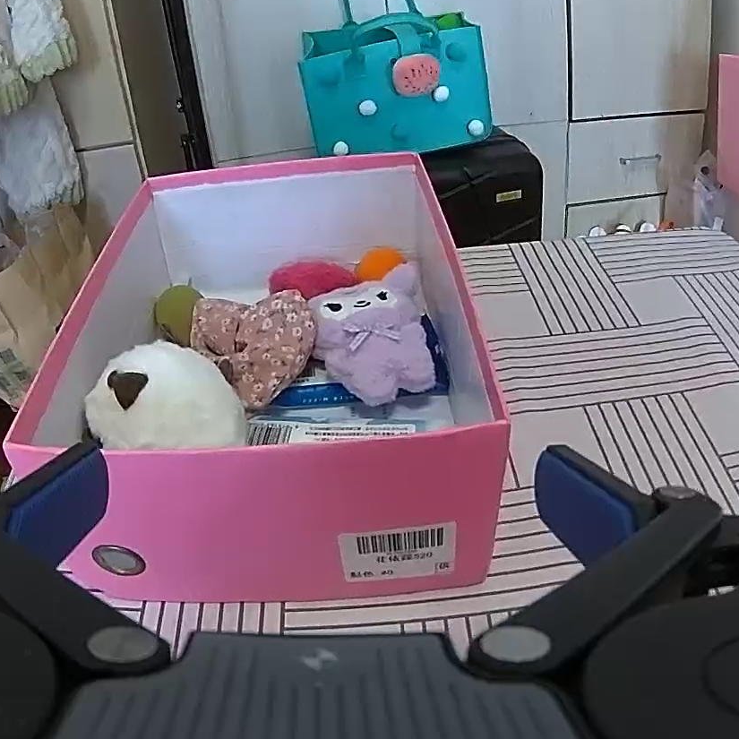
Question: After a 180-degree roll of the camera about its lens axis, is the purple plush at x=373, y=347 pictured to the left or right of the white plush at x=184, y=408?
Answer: left

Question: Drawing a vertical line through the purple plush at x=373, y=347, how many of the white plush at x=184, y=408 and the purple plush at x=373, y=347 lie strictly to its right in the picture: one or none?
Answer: none

